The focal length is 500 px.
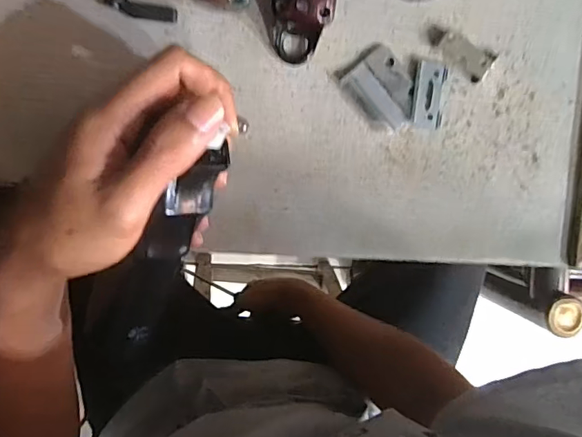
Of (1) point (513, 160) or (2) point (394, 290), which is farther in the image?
(2) point (394, 290)

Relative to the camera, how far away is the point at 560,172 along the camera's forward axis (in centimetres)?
32.9

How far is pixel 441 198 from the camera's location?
33.1cm

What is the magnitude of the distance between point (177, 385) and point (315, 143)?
375 mm

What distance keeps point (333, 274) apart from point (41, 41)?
0.910 metres

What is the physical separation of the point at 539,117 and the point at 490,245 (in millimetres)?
88

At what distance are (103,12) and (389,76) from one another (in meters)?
0.176

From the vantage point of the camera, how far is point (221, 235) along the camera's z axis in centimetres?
31.8

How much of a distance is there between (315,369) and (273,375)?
0.050 meters

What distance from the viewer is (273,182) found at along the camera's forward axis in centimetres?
32.1

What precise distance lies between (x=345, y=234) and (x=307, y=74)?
0.341 ft

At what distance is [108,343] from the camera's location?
2.802 ft

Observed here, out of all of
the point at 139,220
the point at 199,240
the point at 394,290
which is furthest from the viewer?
the point at 394,290

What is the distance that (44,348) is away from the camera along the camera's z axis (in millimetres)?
306

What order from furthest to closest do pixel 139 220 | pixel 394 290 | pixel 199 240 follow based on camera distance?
pixel 394 290 > pixel 199 240 > pixel 139 220

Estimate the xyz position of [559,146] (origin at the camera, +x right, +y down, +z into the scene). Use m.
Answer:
(0.174, -0.046, 0.327)

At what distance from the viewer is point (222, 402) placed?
571 millimetres

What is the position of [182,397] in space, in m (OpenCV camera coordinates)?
(-0.121, 0.201, 0.559)

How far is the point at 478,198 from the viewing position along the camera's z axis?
1.090ft

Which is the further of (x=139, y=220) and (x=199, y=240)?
(x=199, y=240)

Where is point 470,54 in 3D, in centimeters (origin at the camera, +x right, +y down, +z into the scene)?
(11.0, -10.0, 30.9)

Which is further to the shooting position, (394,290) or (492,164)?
(394,290)

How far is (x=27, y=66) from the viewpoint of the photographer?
292 millimetres
